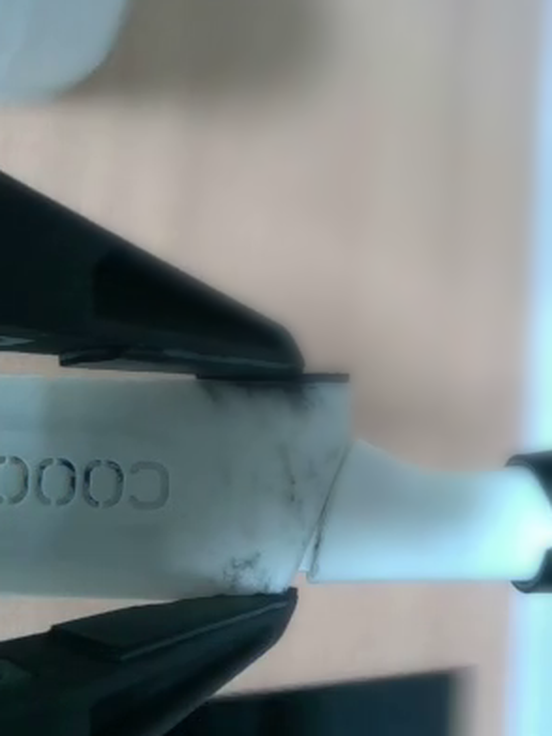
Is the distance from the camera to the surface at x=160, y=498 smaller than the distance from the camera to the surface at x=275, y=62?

Yes

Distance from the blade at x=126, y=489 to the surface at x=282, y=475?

3.0 centimeters

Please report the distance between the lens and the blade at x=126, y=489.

11.4 centimeters

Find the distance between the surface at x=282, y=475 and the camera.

11.7 centimeters

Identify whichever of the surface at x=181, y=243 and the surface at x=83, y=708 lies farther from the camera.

The surface at x=181, y=243

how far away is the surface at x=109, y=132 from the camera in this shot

38.9 centimeters

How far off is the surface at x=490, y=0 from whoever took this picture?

60.5 centimeters

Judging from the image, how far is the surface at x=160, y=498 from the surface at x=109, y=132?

33.0 centimeters

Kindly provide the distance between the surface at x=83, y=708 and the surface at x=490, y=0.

68.8 centimeters

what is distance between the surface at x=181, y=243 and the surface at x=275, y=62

15.7 centimeters

